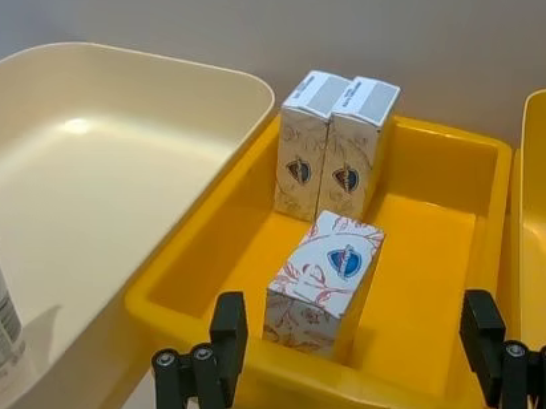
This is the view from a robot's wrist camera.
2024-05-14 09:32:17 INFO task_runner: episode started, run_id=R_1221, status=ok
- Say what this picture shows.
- The picture shows a gripper's black fingers over a yellow bin containing three small decorated cartons, with other bins on either side.
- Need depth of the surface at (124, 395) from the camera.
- 30.3 cm.
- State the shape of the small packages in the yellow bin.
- Rectangular boxes
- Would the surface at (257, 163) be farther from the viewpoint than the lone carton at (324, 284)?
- Yes.
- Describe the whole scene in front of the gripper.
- A yellow bin holds small patterned cartons, two standing side by side at the back and one set apart nearer the front. A cream-colored bin is to the left with part of a whitish object at its edge, and part of another yellow bin shows on the right. Two black gripper fingers reach in from the bottom of the view.
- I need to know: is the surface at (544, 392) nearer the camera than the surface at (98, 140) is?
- Yes.
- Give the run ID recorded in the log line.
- The run ID is R_1221.
